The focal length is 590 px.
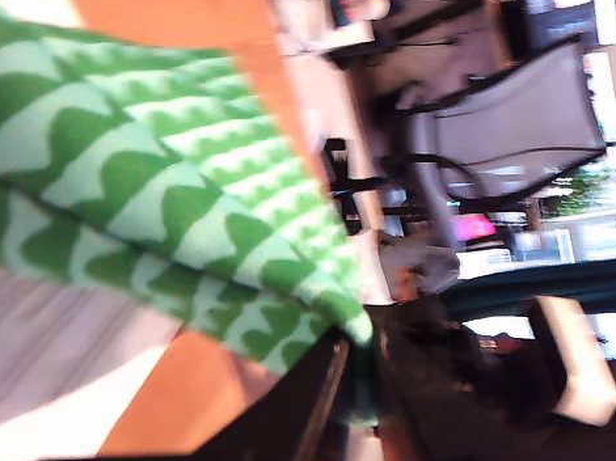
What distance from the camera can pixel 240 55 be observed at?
0.411 m

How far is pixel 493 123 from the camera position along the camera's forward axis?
70.79 inches

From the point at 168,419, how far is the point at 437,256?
101.99 inches

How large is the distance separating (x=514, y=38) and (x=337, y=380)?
2.794 metres

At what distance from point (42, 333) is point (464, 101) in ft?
5.612

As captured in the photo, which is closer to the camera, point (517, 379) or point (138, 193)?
point (138, 193)

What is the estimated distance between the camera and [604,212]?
10.555ft

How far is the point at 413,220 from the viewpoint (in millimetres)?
2857

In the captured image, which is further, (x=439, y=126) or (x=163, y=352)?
(x=439, y=126)

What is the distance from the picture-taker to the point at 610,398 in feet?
1.043

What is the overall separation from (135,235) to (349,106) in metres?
2.383

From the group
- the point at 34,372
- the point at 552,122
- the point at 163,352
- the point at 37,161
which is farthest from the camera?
the point at 552,122

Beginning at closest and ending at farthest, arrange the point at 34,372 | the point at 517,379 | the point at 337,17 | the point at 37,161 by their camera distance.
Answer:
the point at 37,161
the point at 34,372
the point at 517,379
the point at 337,17

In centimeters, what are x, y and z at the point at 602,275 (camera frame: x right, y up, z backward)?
(147.8, -22.8, -292.5)

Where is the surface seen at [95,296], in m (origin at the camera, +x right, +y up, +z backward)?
(-0.092, -0.028, -0.264)

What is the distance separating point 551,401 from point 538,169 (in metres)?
1.639

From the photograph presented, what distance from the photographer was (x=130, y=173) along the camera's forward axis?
0.371 ft

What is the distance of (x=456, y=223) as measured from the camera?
2132 mm

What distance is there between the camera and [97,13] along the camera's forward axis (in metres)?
0.289

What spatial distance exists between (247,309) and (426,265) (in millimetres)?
2765

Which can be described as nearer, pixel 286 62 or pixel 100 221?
pixel 100 221

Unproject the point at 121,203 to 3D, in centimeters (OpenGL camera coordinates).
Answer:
(-3.5, 0.5, -11.3)

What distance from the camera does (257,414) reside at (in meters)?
0.092
